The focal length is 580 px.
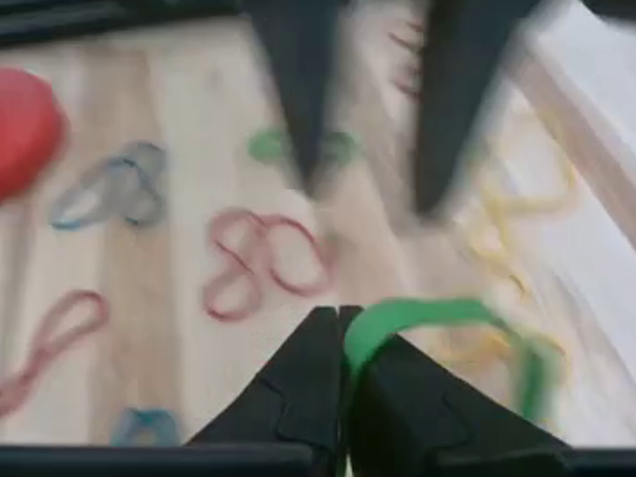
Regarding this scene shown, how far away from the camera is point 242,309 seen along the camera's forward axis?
0.320 m

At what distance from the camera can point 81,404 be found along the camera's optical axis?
28.5cm

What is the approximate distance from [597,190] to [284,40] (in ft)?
1.097

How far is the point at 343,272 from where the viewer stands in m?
0.335

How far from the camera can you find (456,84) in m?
0.093

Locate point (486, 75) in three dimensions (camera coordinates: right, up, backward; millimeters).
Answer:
(27, 26, -95)

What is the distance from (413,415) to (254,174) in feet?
1.093

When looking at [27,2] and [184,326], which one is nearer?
[184,326]

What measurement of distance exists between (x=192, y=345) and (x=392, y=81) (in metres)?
0.263

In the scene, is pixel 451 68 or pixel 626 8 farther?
pixel 626 8

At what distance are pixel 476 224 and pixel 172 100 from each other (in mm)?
247

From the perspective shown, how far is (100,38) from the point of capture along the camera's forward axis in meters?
0.510

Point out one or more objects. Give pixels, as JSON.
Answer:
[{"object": "green rubber band", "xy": [427, 311]}]

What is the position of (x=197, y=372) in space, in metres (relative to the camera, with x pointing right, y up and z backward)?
(-0.062, -0.068, -0.296)

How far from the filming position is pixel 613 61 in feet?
1.521

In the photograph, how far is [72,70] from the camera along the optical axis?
0.477 m

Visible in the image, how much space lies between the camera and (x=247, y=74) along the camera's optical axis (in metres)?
0.465

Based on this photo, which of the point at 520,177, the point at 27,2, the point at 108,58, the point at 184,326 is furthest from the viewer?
the point at 27,2
